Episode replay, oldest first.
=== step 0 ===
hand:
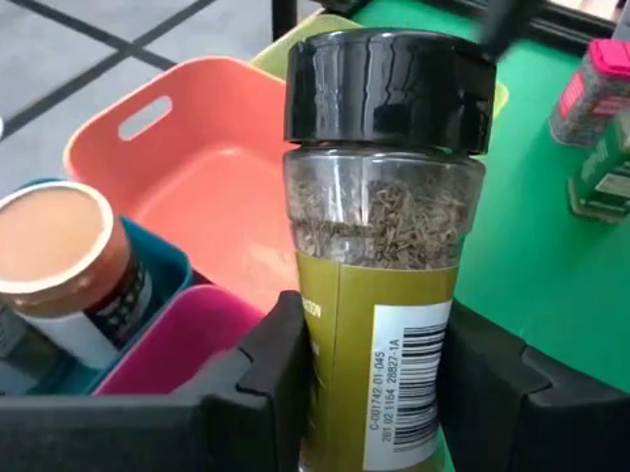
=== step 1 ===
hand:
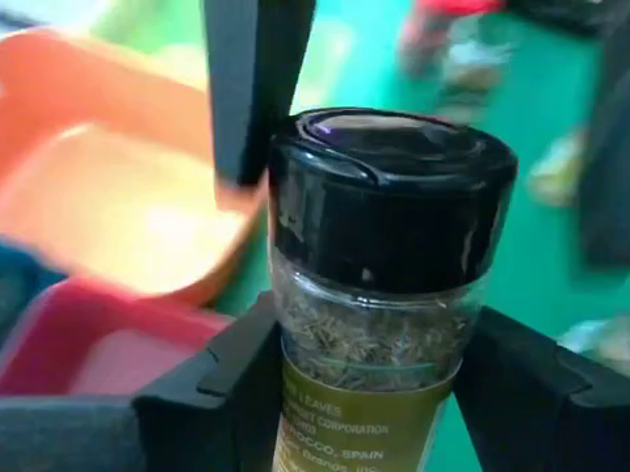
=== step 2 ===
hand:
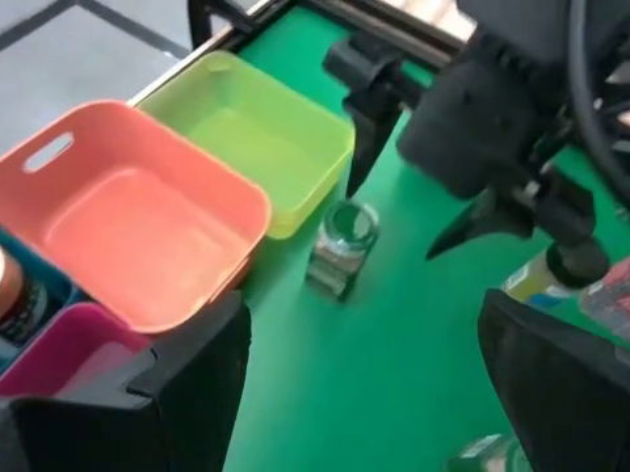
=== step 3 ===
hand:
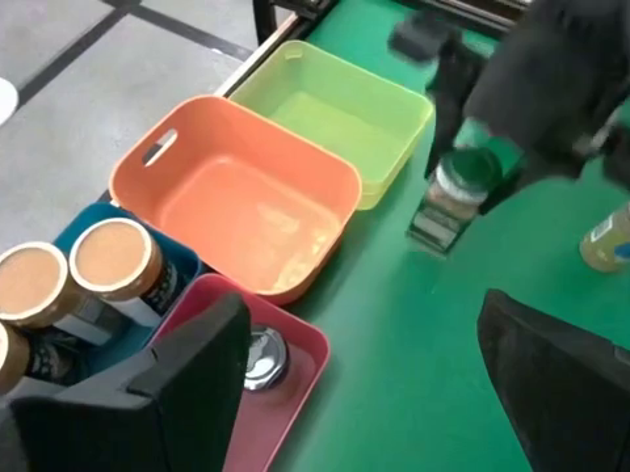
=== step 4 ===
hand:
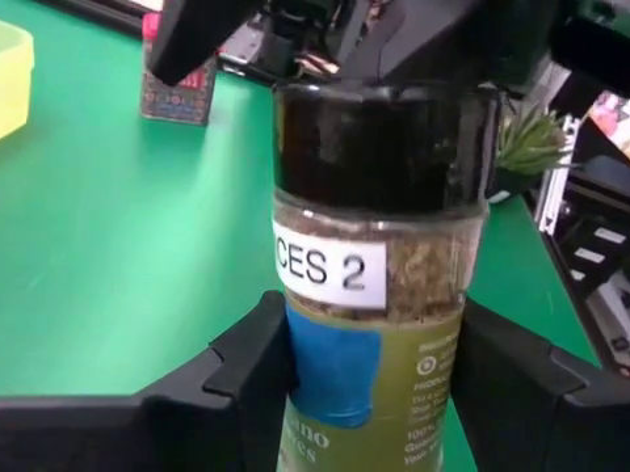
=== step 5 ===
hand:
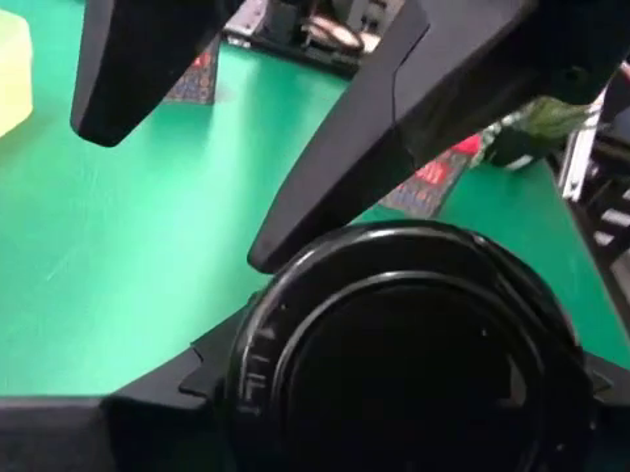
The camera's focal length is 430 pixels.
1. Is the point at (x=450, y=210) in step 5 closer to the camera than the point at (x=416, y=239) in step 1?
No.
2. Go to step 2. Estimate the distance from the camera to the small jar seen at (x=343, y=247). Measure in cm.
32.1 centimeters.
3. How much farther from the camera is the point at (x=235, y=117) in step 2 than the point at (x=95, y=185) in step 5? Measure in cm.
16.5 centimeters.
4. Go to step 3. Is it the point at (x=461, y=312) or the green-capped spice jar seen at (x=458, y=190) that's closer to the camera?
The green-capped spice jar seen at (x=458, y=190).
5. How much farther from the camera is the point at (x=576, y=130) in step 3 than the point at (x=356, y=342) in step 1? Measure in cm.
12.7 centimeters.
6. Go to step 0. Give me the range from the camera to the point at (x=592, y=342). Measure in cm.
28.4 centimeters.
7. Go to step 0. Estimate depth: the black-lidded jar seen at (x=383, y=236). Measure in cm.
7.5 centimeters.
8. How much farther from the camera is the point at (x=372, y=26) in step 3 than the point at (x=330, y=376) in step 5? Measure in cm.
51.5 centimeters.
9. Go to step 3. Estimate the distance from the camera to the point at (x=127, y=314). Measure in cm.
34.5 centimeters.
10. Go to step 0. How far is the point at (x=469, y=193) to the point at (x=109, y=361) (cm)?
22.1 centimeters.
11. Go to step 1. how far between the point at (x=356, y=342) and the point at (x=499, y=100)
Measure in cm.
43.0 centimeters.
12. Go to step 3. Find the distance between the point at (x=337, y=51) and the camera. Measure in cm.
56.1 centimeters.
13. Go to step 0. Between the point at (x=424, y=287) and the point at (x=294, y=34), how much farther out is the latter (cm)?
29.7 centimeters.
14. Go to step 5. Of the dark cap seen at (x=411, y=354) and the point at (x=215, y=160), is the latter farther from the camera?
Yes.
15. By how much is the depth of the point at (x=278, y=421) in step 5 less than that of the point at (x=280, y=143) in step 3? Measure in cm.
34.8 centimeters.
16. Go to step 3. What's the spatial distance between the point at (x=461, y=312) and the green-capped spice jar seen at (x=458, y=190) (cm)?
15.5 centimeters.
